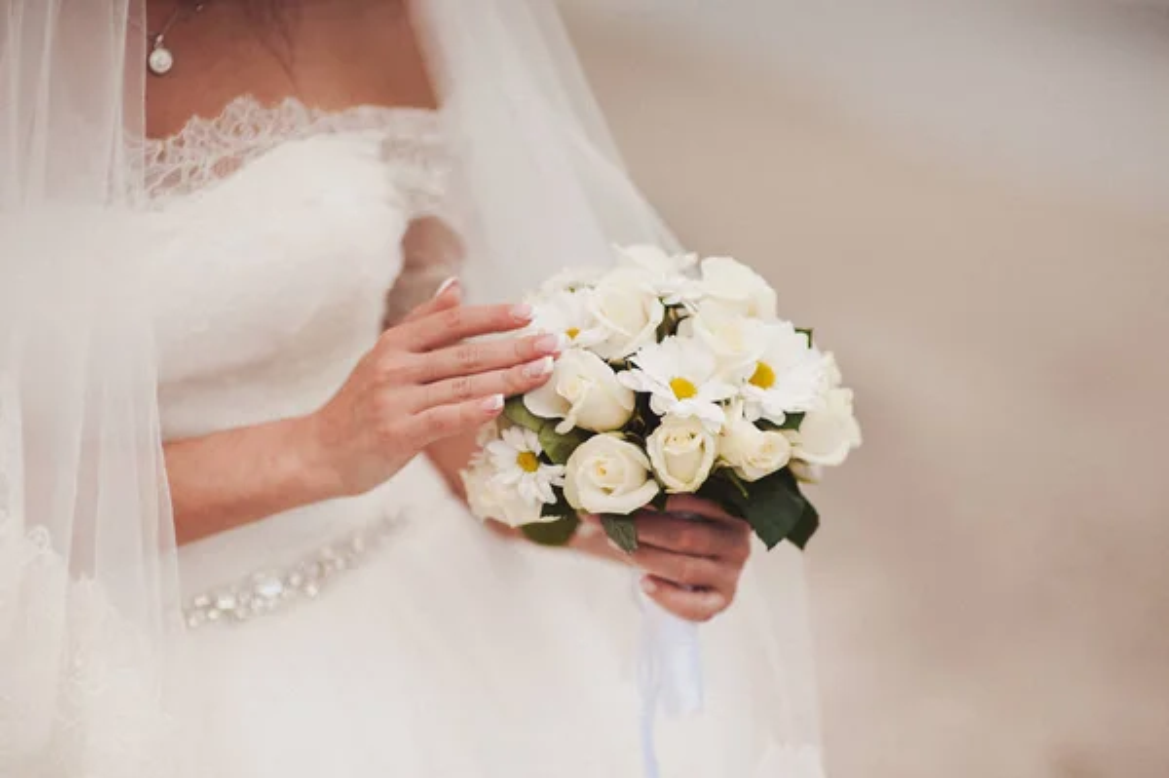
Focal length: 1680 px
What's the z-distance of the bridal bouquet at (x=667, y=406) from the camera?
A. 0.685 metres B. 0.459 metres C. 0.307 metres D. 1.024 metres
D
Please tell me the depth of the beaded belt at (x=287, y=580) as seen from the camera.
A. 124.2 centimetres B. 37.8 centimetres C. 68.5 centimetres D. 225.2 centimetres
A
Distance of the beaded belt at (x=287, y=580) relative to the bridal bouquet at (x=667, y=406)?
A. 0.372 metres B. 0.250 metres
A
